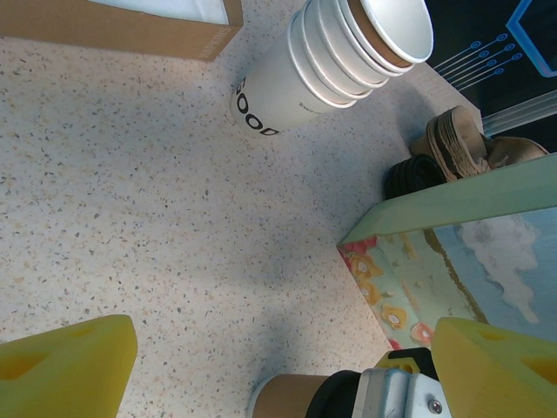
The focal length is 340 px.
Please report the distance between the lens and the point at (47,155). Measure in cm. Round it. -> approximately 24 centimetres
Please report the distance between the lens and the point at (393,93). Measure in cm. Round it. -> approximately 58 centimetres
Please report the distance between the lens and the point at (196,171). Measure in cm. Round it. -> approximately 31 centimetres
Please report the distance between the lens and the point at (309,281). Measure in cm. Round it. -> approximately 37 centimetres
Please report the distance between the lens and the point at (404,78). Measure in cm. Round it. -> approximately 62 centimetres
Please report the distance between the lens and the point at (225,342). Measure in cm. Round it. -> approximately 29 centimetres
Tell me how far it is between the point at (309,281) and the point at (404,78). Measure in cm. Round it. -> approximately 45 centimetres
